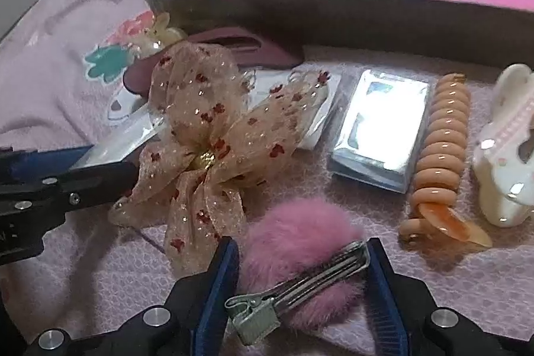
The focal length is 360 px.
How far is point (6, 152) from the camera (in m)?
0.16
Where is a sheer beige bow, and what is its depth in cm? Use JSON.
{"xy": [212, 150], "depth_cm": 14.4}
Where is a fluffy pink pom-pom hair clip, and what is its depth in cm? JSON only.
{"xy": [304, 254], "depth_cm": 10.3}
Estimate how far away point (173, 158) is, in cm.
14.4
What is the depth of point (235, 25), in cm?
21.5
